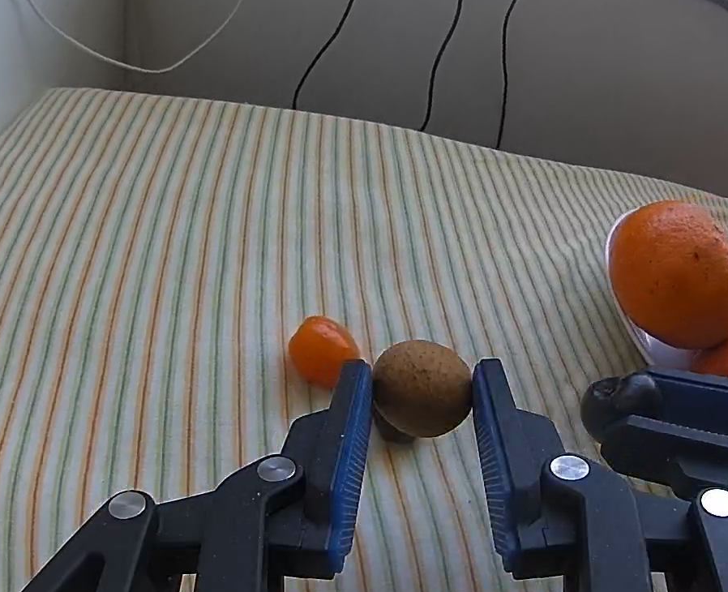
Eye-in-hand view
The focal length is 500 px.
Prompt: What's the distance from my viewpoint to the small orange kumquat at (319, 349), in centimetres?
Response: Close to 19cm.

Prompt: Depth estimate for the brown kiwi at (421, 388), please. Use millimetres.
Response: Estimated at 121mm.

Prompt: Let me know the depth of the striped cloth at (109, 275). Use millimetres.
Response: The camera is 202mm from the striped cloth at (109, 275).

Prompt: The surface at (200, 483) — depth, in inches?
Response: The depth is 6in.

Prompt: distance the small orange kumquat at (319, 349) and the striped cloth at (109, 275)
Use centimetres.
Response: About 10cm apart.

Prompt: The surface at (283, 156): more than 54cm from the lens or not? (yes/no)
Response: No.

